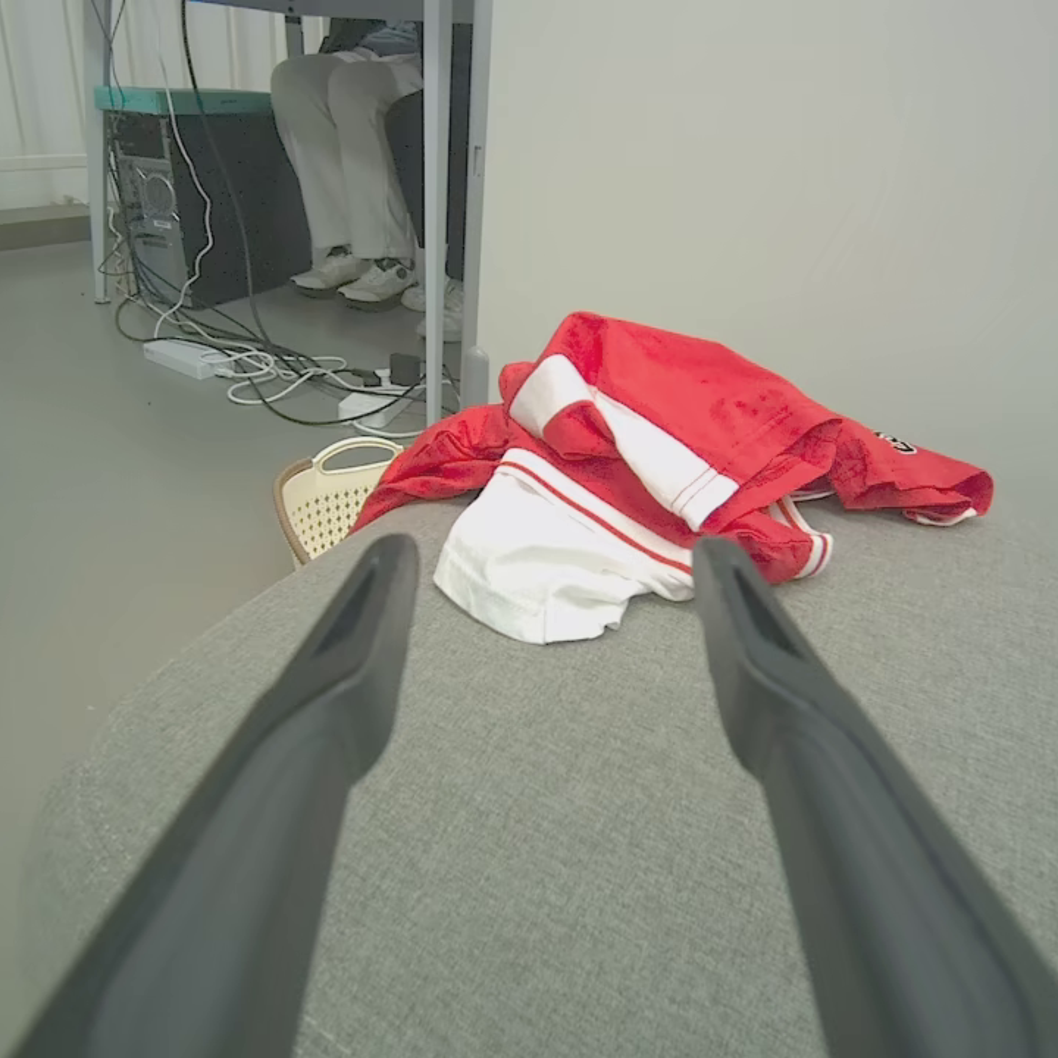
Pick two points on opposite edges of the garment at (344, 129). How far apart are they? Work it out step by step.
Actual size ≈ 45.4 cm
Edge pixels: (339, 244), (348, 50)
Size in the image = √((348 − 339)² + (244 − 50)²) = 194 px
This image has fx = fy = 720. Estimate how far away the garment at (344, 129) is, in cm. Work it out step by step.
Distance from the camera = focal length × actual size / size in the image = 720 × 45.4 / 194 = 168.5 cm
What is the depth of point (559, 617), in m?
0.318
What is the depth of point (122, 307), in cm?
179.2
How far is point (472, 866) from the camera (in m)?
0.232
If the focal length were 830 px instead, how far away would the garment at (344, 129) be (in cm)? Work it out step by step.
Distance from the camera = focal length × actual size / size in the image = 830 × 45.4 / 194 = 194.2 cm
